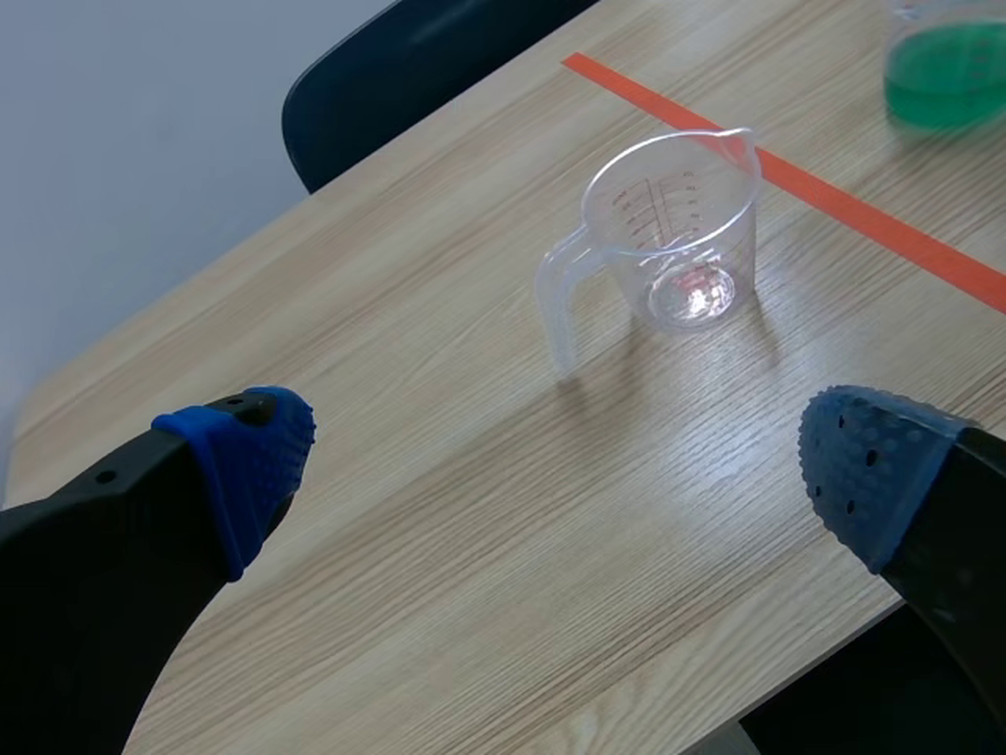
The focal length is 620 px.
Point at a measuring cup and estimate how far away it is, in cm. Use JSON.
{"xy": [668, 208], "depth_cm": 37.1}
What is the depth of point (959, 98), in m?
0.363
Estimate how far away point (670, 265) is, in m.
0.307
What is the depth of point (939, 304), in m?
0.322
